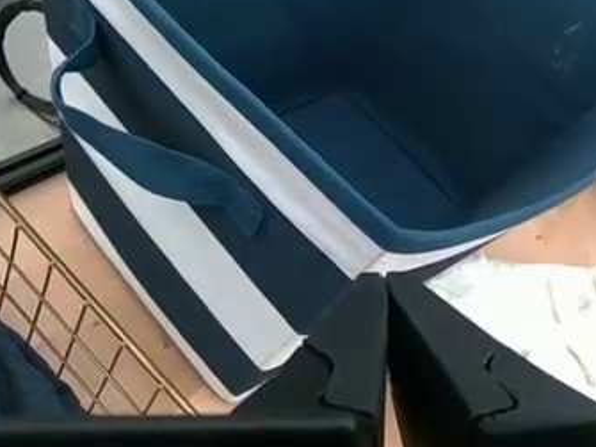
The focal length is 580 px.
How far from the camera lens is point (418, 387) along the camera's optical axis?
8.0cm

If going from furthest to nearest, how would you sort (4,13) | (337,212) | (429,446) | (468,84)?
(4,13) > (468,84) > (337,212) > (429,446)

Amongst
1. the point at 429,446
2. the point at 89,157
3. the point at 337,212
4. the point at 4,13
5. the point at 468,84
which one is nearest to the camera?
the point at 429,446

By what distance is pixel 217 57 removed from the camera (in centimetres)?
48.0

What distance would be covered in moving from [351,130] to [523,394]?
564 millimetres

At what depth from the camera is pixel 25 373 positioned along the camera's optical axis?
0.31m

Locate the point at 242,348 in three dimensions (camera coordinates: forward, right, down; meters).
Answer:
(0.331, -0.030, 0.070)

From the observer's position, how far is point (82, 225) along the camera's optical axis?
0.46 meters

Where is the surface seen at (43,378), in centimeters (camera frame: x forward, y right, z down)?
(31.6, -13.4, 8.2)

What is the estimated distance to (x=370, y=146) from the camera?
0.61m

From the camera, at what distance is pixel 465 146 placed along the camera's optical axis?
0.57 m

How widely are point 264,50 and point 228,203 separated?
300 mm

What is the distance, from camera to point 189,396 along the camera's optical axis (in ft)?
1.35

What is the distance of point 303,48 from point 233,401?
1.085 feet

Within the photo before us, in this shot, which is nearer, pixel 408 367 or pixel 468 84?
pixel 408 367

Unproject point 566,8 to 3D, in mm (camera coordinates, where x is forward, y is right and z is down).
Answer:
(464, 227, -182)

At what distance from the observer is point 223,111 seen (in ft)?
0.74

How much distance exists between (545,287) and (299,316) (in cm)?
34.4

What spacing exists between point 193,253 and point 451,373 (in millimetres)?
266

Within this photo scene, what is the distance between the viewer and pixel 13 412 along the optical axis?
0.968ft

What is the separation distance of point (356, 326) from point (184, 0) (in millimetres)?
387

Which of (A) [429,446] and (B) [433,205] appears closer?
(A) [429,446]

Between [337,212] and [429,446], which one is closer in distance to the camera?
[429,446]
